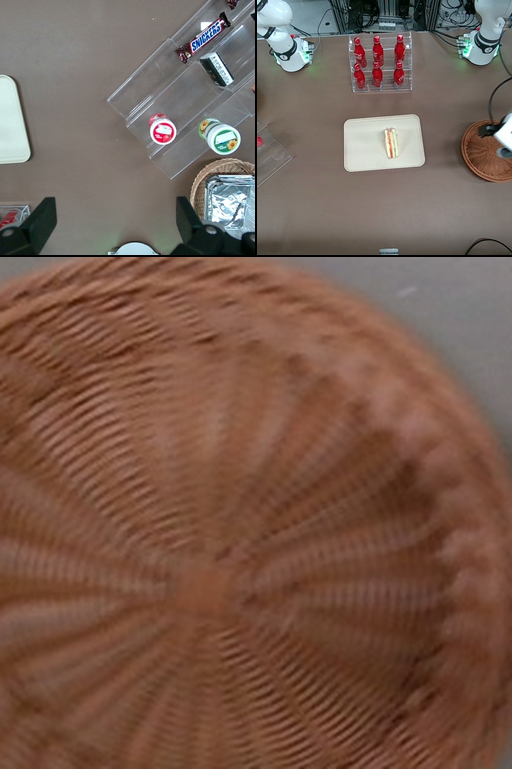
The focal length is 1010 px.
[request] Quick one: depth of pixel (x=300, y=708)? Roughly is fine. Reply in plain English.
[reply] Depth: 482 millimeters.
[request] Pixel (x=300, y=708) to the basket at pixel (x=185, y=575), how far? Roughly is fine. Reply in plain English.
[reply] Looks like 83 millimeters.
[request] In this photo, does the basket at pixel (x=185, y=575) lie less than 200 millimeters from the point the shot was taken from?
[reply] no
[request] In this photo, does pixel (x=60, y=499) lie less than 700 millimeters from the point the shot was taken from?
[reply] yes
[request] Would you say pixel (x=37, y=289) or pixel (x=19, y=507) is farther from the camera? Reply in plain English.
[reply] pixel (x=19, y=507)
[request] Compute the depth of pixel (x=92, y=377) in camera coordinates. Roughly is fine. Reply in plain English.
[reply] The camera is 469 millimeters from pixel (x=92, y=377).
